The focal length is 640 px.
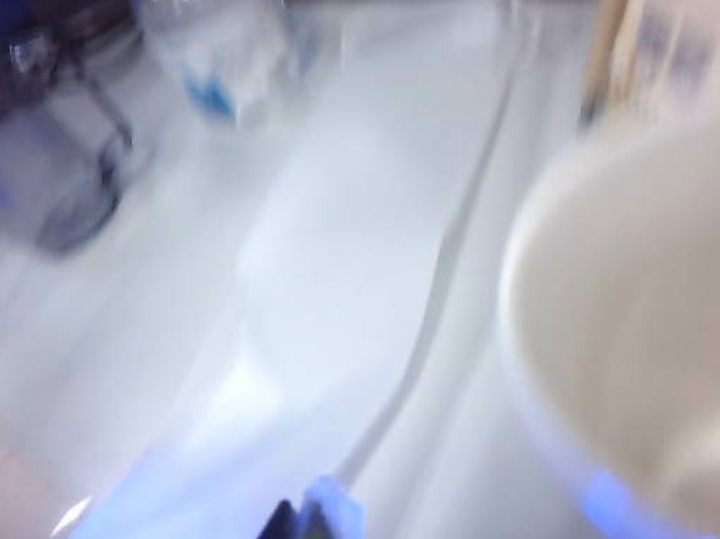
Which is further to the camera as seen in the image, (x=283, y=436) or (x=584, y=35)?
(x=584, y=35)

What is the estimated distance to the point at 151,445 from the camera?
26.6cm

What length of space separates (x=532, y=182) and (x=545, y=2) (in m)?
0.130

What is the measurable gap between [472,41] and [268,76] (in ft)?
0.391

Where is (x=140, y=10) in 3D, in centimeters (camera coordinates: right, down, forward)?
(-12.5, -14.8, 36.3)

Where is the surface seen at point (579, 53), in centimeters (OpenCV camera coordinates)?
(10.5, -10.3, 30.4)

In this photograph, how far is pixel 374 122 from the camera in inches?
13.29

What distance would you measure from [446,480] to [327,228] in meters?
0.137

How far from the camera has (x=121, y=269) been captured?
35.3 centimetres

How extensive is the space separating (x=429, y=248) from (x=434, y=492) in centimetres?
10.2

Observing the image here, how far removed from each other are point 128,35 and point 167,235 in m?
0.302

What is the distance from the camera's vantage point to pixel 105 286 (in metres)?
0.350

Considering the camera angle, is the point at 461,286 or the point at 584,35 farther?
the point at 584,35

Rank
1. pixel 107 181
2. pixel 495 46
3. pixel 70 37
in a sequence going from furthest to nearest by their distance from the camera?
pixel 70 37 > pixel 107 181 > pixel 495 46

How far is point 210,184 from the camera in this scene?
0.368 m

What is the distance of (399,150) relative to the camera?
0.316 m

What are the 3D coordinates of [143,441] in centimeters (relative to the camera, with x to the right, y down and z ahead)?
(-9.1, 7.3, 27.0)

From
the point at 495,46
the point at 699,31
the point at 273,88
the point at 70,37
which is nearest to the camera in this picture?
the point at 699,31

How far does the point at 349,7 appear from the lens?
42.5 cm

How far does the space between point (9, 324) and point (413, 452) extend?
0.269 metres

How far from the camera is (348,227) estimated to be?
0.974 ft

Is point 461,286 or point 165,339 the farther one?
point 165,339

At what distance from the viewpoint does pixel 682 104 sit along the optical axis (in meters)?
0.219
